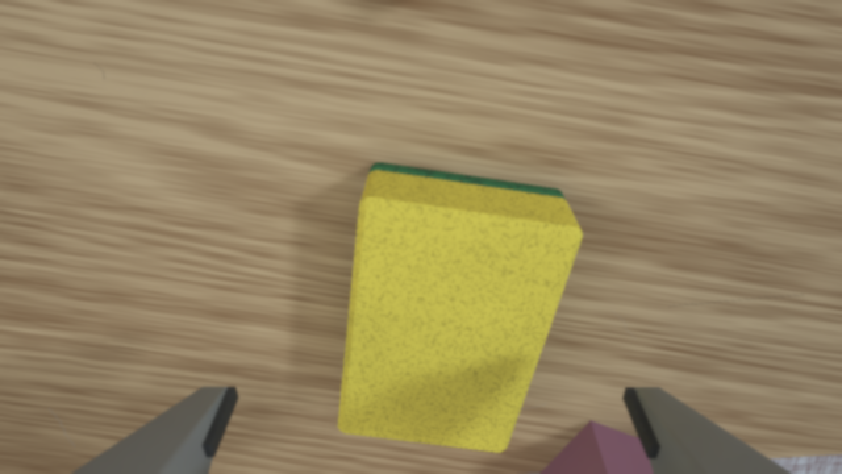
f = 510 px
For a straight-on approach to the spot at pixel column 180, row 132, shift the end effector 8 centimeters left and 5 centimeters up.
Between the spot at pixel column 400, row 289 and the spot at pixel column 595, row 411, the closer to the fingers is the spot at pixel column 400, row 289.
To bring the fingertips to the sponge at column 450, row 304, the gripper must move 1 centimeter right, 1 centimeter up and 3 centimeters forward.
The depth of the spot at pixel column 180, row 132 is 16 centimeters.
